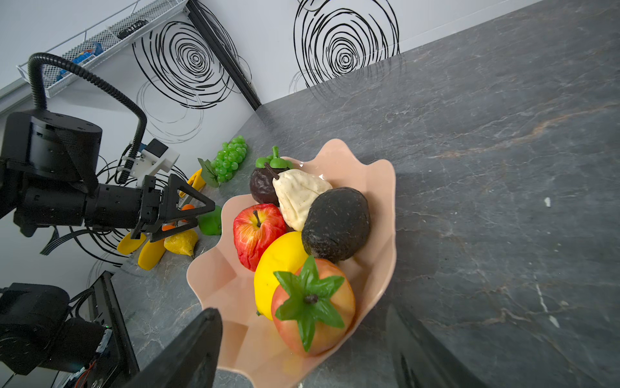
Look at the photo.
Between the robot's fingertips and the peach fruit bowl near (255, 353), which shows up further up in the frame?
In the frame, the robot's fingertips appear further up.
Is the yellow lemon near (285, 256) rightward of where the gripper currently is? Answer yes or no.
No
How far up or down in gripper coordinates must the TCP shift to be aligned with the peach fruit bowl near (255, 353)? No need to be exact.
You'd move 0.11m down.
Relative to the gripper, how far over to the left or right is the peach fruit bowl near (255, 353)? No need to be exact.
About 0.04m left, I think.
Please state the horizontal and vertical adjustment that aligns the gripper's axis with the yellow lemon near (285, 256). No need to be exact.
Move the gripper 0.01m left and 0.05m down.
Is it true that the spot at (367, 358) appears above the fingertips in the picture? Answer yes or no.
No.
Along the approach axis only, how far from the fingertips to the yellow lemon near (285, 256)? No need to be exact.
About 0.10m.
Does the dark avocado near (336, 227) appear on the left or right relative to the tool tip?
Confirmed: right.
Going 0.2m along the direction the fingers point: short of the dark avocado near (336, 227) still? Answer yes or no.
No
